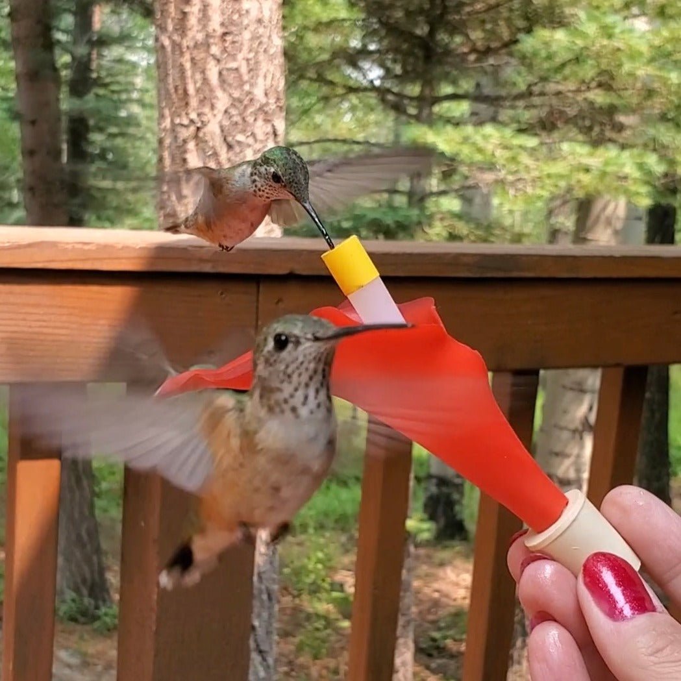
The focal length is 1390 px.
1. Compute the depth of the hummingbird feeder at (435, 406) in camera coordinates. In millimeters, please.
Estimated at 318mm.
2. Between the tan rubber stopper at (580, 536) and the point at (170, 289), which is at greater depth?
The point at (170, 289), I'd say.
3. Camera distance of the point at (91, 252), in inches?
Close to 17.0in.
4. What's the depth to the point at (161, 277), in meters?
It's roughly 0.447m from the lens.
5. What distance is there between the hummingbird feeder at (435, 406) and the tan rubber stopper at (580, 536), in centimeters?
Estimated: 7.3cm.
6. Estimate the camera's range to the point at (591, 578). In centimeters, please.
Around 36.7cm.
